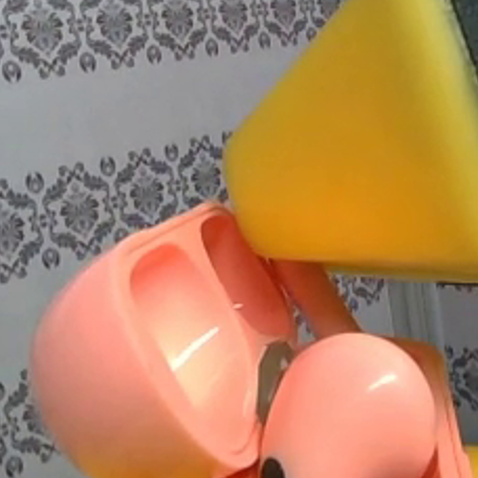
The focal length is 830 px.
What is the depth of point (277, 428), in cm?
6.8
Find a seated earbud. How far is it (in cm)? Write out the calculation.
Position in the image: (349, 432)
Endpoints: (265, 428), (435, 428)
Span in the image = 435 − 265 = 170 px
Actual span ≈ 1.4 cm
Depth = focal length × actual span / span in the image = 830 × 1.4 / 170 = 6.8 cm
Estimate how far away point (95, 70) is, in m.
0.623
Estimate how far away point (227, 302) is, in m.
0.086
